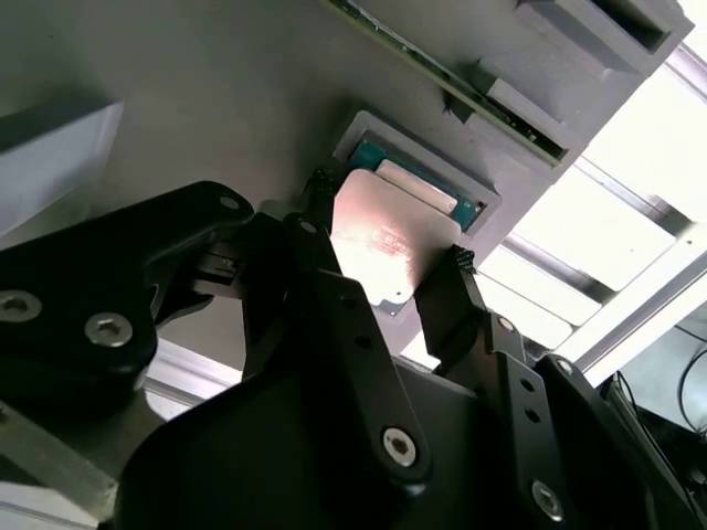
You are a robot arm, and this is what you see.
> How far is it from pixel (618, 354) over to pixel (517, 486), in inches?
around 7.0 inches
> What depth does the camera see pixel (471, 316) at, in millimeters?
around 126 millimeters
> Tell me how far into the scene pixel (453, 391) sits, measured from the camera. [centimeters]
around 8.8 centimeters
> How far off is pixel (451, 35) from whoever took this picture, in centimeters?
around 13.2 centimeters
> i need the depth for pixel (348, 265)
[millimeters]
around 150 millimeters
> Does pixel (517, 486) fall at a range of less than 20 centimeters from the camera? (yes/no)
yes
